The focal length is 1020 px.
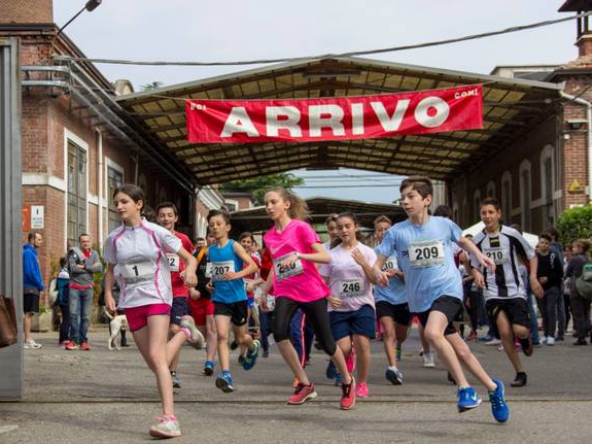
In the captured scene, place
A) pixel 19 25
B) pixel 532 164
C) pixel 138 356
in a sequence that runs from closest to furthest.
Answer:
pixel 138 356
pixel 19 25
pixel 532 164

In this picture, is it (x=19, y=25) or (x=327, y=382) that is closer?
(x=327, y=382)

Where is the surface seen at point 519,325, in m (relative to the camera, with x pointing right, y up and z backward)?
(2.18, -1.00, -9.92)

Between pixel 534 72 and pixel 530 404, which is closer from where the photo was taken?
pixel 530 404

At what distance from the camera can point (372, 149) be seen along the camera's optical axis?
117 feet

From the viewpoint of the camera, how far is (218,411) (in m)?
8.18

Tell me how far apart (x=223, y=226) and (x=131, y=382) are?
6.72ft

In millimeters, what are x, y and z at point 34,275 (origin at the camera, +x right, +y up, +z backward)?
(-3974, -814, -15518)

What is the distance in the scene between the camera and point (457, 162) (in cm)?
3944

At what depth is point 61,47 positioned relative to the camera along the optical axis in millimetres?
22680

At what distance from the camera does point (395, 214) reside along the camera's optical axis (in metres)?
48.6

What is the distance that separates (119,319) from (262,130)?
8506mm

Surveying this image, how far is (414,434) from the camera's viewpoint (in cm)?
692

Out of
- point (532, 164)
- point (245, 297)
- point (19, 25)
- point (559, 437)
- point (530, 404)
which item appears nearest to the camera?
point (559, 437)

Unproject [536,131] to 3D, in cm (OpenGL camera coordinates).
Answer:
(697, 262, -2948)

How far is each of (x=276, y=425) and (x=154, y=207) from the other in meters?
31.5

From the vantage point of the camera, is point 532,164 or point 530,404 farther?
point 532,164

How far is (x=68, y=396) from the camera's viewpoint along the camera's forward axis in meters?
9.30

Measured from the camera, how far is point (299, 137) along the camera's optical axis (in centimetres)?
2392

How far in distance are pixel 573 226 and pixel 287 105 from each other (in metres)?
7.42

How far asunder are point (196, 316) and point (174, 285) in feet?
4.76

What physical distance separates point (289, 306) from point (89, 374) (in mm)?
3983

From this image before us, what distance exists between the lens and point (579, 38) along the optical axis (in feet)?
91.7
